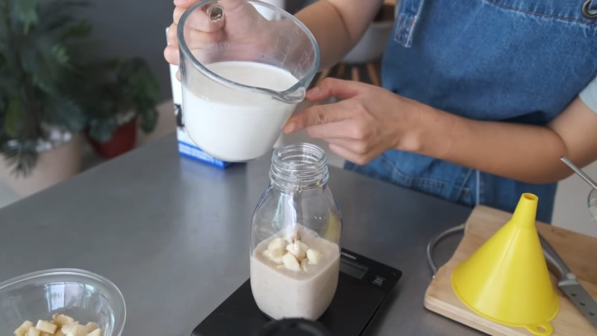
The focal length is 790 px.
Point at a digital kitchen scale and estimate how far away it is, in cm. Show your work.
Position in the image: (336, 318)
Endpoints: (193, 331), (395, 284)
Apparent size = sqrt((395 - 193)^2 + (331 - 284)^2) = 207 px
Actual size: about 16.9 cm
Distance = focal length * actual size / apparent size = 790 * 16.9 / 207 = 64.5 cm
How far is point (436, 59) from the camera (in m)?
0.815
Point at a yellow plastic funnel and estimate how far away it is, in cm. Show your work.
Position in the image: (511, 275)
Endpoints: (511, 325), (523, 193)
Apparent size = sqrt((523 - 511)^2 + (325 - 193)^2) = 133 px
Actual size: about 10.7 cm
Distance = focal length * actual size / apparent size = 790 * 10.7 / 133 = 63.6 cm
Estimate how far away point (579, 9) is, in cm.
72.7
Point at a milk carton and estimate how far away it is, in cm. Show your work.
Position in the image: (180, 128)
Endpoints: (166, 28), (200, 161)
Apparent size = sqrt((200 - 166)^2 + (161 - 28)^2) = 137 px
Actual size: about 14.7 cm
Distance = focal length * actual size / apparent size = 790 * 14.7 / 137 = 84.8 cm
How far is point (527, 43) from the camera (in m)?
0.757
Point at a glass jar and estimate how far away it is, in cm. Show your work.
Position in the image: (296, 237)
Endpoints: (291, 317), (301, 143)
Apparent size = sqrt((301 - 291)^2 + (317 - 143)^2) = 174 px
Actual size: about 13.6 cm
Distance = focal length * actual size / apparent size = 790 * 13.6 / 174 = 61.7 cm
